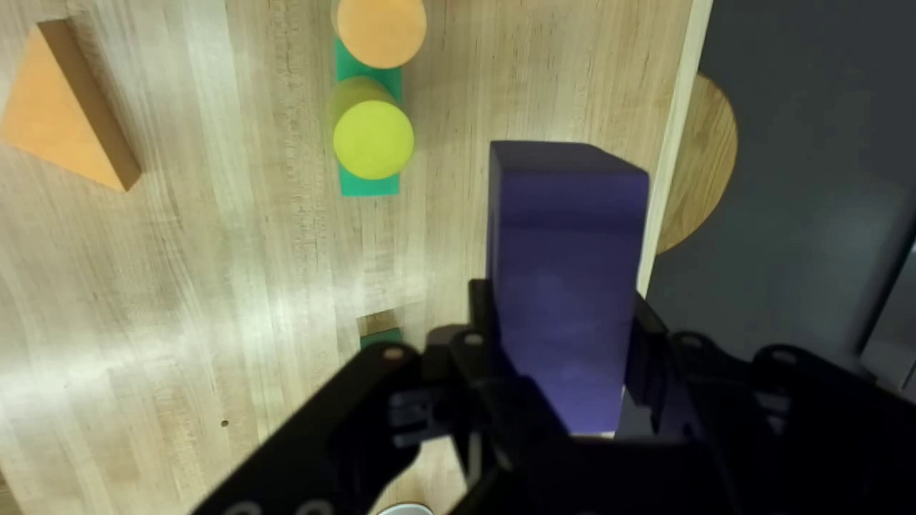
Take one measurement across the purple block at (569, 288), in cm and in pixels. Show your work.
True span: about 4.1 cm
Opposite edges: (491, 286), (635, 290)
Span in pixels = sqrt((635 - 491)^2 + (290 - 286)^2) = 144 px
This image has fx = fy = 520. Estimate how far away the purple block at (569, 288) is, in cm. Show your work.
Distance = focal length * true span / span in pixels = 520 * 4.1 / 144 = 14.8 cm
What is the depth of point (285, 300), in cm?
44.7
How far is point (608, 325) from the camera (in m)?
0.149
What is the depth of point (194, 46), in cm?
34.8
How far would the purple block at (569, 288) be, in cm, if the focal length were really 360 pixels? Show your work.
Distance = focal length * true span / span in pixels = 360 * 4.1 / 144 = 10.2 cm
